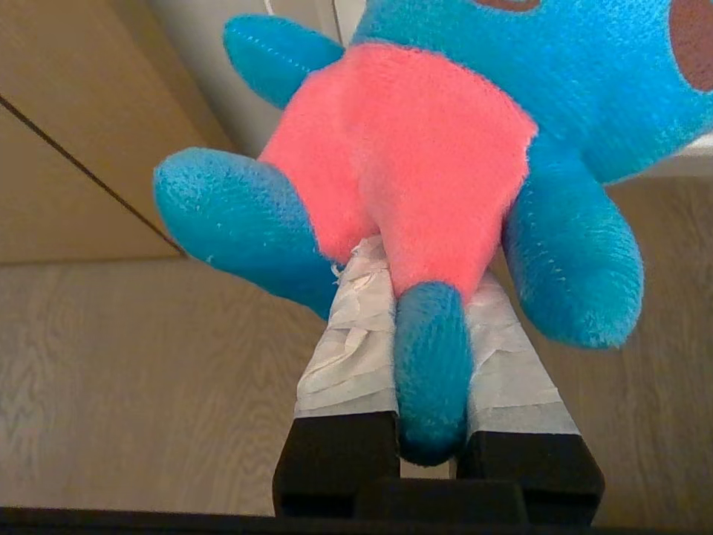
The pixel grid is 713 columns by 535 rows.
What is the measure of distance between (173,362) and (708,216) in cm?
83.1

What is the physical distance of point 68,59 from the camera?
39.4 cm

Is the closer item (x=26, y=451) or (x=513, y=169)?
(x=513, y=169)

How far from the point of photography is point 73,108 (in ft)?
1.470

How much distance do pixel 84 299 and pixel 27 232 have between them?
14.4cm

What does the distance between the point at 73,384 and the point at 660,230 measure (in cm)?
91.4

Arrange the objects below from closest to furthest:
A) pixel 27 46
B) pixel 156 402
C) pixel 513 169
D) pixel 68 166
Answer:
pixel 513 169, pixel 27 46, pixel 68 166, pixel 156 402

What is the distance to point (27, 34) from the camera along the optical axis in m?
0.375

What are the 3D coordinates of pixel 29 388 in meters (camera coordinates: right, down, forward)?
(-0.501, 0.185, 0.743)

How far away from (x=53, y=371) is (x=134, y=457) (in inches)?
7.76

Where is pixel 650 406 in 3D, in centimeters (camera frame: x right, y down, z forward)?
(39.1, 18.4, 61.6)

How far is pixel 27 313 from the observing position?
0.789 meters

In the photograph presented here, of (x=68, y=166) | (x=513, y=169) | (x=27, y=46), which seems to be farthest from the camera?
(x=68, y=166)

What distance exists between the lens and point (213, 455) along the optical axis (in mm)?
668

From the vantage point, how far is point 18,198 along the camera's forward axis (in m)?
0.597

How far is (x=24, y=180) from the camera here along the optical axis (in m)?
0.562

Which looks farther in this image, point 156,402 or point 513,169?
point 156,402

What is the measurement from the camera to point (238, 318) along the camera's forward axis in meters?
0.735

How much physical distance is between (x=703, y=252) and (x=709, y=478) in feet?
1.021

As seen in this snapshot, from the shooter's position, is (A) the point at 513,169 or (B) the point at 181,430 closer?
(A) the point at 513,169

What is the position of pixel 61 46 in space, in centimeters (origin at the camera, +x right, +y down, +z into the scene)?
(-23.1, -17.4, 38.4)

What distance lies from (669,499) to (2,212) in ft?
3.033

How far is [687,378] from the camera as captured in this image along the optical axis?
62.2 centimetres
